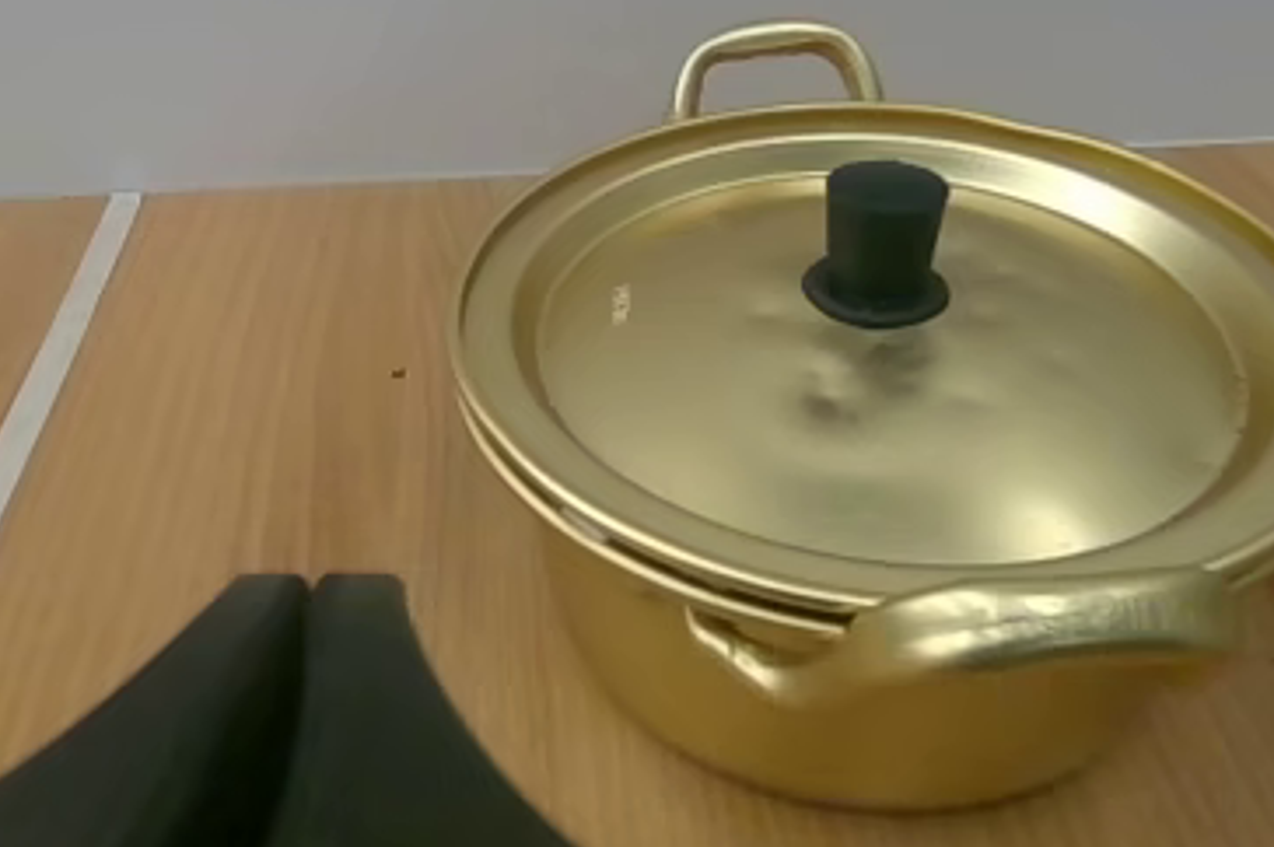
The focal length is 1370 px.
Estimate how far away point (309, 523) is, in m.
0.335
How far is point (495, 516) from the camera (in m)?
0.333
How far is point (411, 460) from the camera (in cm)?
35.3
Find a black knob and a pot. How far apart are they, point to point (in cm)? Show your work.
Black knob: pixel (876, 278), depth ≈ 25.6 cm
Pot: pixel (908, 425), depth ≈ 23.6 cm
Difference in the image plane ≈ 2.6 cm
Depth difference = 25.6 − 23.6 = 2.0 cm
Total distance = √(difference in the image plane² + depth difference²) = √(2.6² + 2.0²) = 3.3 cm
